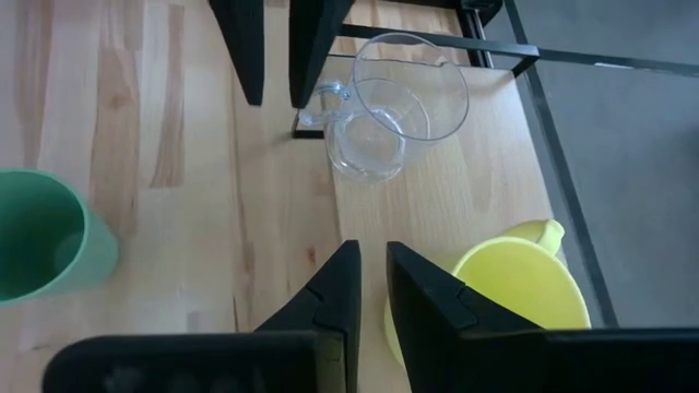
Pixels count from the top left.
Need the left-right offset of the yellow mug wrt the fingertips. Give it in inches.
Right: 3.1 inches.
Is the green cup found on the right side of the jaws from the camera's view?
No.
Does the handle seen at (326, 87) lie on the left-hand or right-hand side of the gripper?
Left.
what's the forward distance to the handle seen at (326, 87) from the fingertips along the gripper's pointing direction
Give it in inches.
Around 7.6 inches.
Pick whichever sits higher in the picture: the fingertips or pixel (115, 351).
The fingertips.
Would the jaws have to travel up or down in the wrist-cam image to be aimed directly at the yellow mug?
Down.
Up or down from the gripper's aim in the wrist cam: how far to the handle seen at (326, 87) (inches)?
Up: 1.4 inches.
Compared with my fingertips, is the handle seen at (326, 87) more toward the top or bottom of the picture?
Top.
